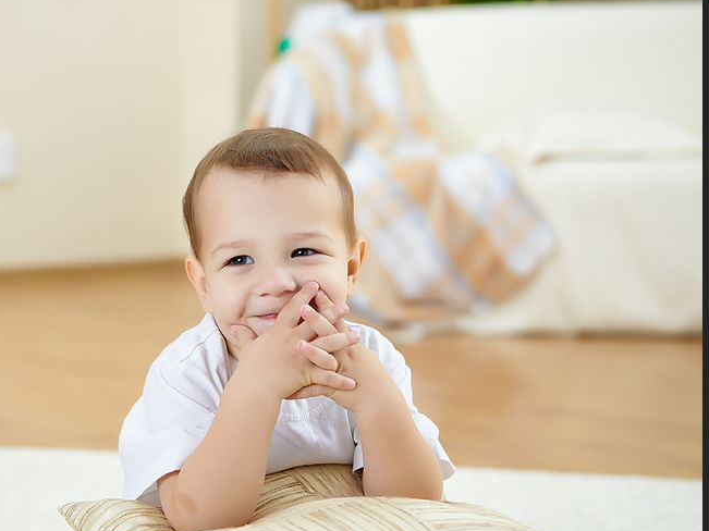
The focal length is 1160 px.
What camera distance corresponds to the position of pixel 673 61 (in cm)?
348

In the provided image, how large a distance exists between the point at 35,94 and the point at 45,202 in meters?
0.36

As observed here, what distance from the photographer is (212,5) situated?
13.8 feet

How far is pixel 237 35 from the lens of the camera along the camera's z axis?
4199 millimetres

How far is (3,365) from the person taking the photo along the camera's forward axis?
2.28 m

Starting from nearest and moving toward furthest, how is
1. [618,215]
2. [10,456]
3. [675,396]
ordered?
[10,456], [675,396], [618,215]

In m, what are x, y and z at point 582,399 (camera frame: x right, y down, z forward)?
(0.41, 0.24, 2.11)

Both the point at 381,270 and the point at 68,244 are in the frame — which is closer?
the point at 381,270

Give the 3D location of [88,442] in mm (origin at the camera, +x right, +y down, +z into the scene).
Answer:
(-396, 264, 1709)

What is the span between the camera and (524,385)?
7.27 ft

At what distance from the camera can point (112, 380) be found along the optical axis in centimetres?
217

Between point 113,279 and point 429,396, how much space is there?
1.91m

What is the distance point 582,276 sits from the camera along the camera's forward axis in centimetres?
288

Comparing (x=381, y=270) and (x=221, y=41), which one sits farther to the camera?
(x=221, y=41)

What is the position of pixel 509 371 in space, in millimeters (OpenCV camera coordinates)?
(313, 215, 2362)

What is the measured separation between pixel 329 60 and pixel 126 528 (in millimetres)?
2622

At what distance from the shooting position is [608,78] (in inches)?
137

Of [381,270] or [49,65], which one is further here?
[49,65]

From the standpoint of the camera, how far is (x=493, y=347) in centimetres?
267

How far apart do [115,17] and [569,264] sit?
195 centimetres

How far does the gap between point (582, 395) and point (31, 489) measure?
1089 mm

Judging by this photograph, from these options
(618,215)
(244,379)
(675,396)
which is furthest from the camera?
(618,215)

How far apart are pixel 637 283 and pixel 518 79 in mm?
901
